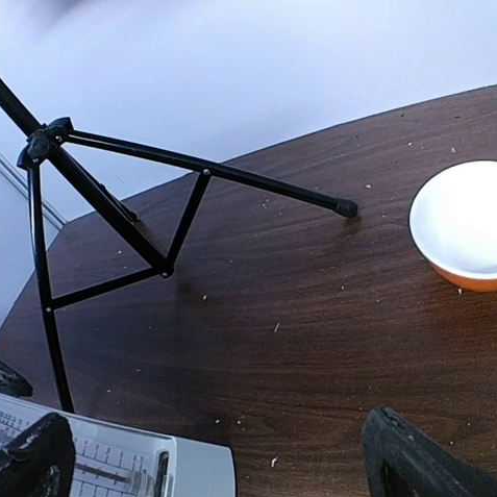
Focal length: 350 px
Is the tripod legs at (115,220) farther from the gripper's fingertips than 16cm, taking the shortest straight path?
[1] Yes
[2] No
Answer: 1
Quick one: is the bowl at (478,223) right or left of the gripper in the frame?
[1] left
[2] right
Answer: 2
Look at the tripod legs at (115,220). Is the bowl at (478,223) closer to the camera than that, or farther?
[1] closer
[2] farther
Answer: 1
which way vertically in the image should the gripper go to move toward the bowl at (478,223), down or up?
[1] down
[2] up
Answer: 2
